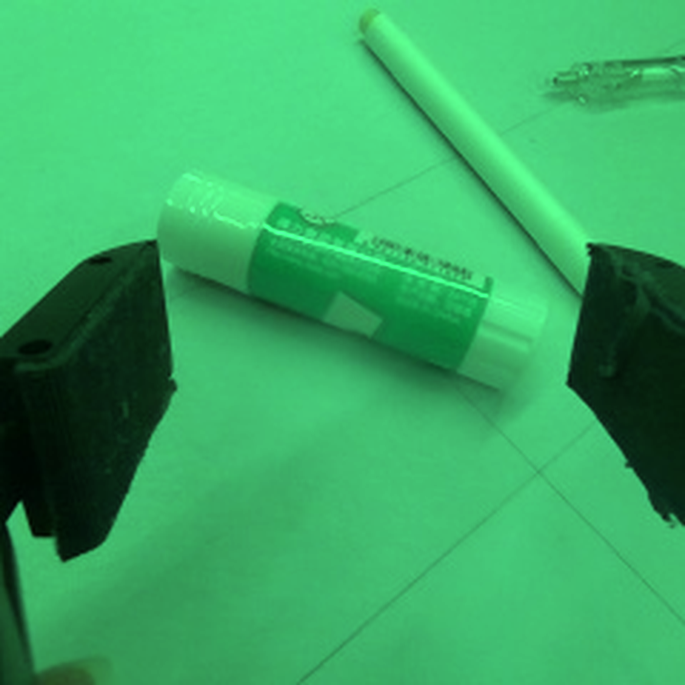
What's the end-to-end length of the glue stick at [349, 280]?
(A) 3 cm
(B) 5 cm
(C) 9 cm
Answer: C
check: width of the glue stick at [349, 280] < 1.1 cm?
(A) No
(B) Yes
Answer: A
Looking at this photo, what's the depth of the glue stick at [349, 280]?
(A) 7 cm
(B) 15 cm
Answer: B
